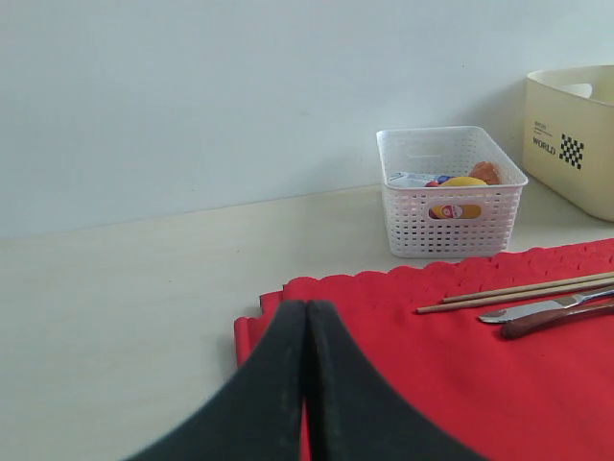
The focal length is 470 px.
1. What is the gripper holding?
Nothing that can be seen.
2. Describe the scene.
A red cloth is spread on a pale surface, with two thin wooden sticks and a couple of utensil-like items lying on its right side. Behind it are a white perforated basket holding a few colourful items and, at the right edge, a cream container. A dark, blurry pointed shape rises from the bottom of the view.
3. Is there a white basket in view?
Yes, a white perforated basket stands toward the back right.
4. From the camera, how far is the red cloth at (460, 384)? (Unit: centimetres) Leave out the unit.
35.7
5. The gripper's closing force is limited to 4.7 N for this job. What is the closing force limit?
4.7 N
